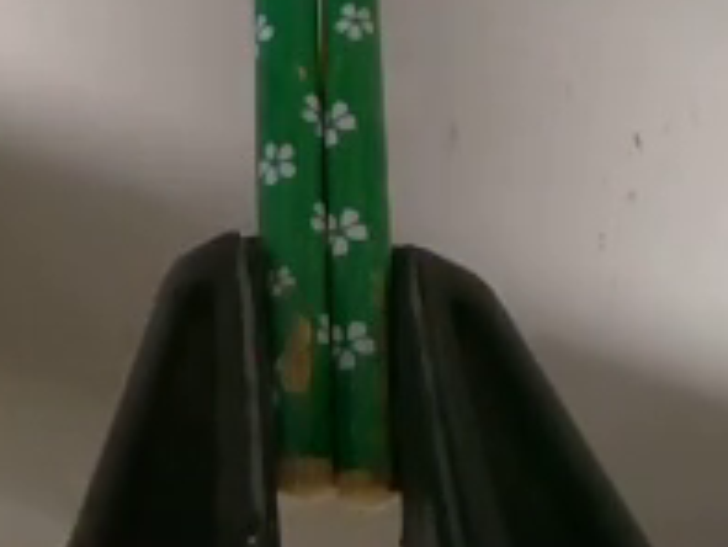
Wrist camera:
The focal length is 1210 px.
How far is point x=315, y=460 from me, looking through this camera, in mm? Maybe 129 millimetres.
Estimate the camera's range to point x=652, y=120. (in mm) I'd say 374 millimetres.
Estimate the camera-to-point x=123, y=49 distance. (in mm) Maybe 368 millimetres.
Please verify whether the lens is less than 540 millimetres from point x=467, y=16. yes
